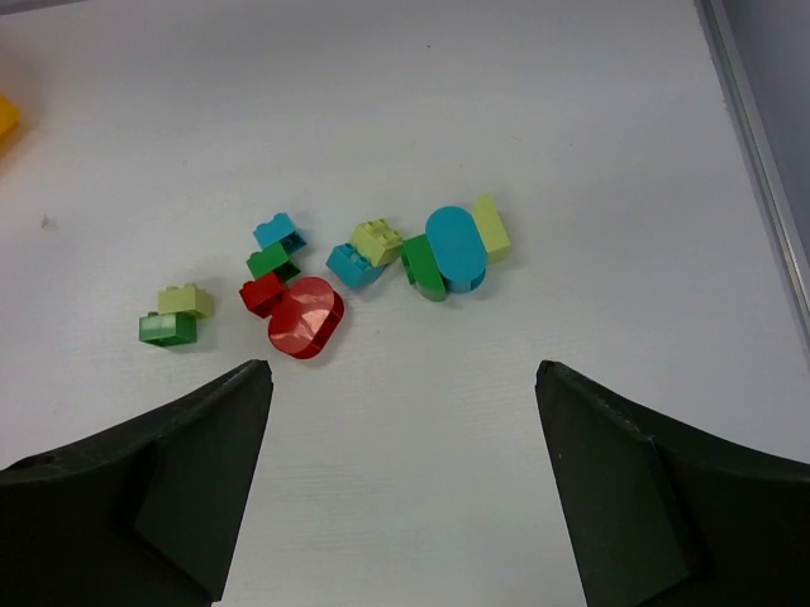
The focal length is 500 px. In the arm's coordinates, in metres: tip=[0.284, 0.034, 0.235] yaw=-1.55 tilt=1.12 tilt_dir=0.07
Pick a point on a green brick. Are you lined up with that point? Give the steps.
Green brick: at (161, 329)
Where the gripper would land if lowered straight down: (438, 410)
Gap right in the picture ≈ -0.213 m
Gap up in the picture ≈ 0.060 m
Picture right, in the arm's axes = (cos(yaw), sin(yaw)) = (cos(-1.55), sin(-1.55)) = (0.021, -1.000)
Picture up, in the arm's axes = (-sin(yaw), cos(yaw)) = (1.000, 0.021)
Move = gap right × picture right + gap up × picture up = -0.213 × (0.021, -1.000) + 0.060 × (1.000, 0.021) = (0.056, 0.214) m
Target = tip + move = (0.284, 0.034) + (0.056, 0.214) = (0.340, 0.248) m
Length of the move = √(0.056² + 0.214²) = 0.221 m
Lined up (within 0.02 m)? 0.221 ≥ 0.02, so no
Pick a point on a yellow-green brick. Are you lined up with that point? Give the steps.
Yellow-green brick: at (485, 211)
Where the gripper would land if lowered straight down: (438, 410)
Gap right in the picture ≈ 0.040 m
Gap up in the picture ≈ 0.147 m
Picture right, in the arm's axes = (cos(yaw), sin(yaw)) = (cos(-1.55), sin(-1.55)) = (0.021, -1.000)
Picture up, in the arm's axes = (-sin(yaw), cos(yaw)) = (1.000, 0.021)
Move = gap right × picture right + gap up × picture up = 0.040 × (0.021, -1.000) + 0.147 × (1.000, 0.021) = (0.148, -0.037) m
Target = tip + move = (0.284, 0.034) + (0.148, -0.037) = (0.432, -0.003) m
Length of the move = √(0.148² + (-0.037)²) = 0.153 m
Lined up (within 0.02 m)? 0.153 ≥ 0.02, so no
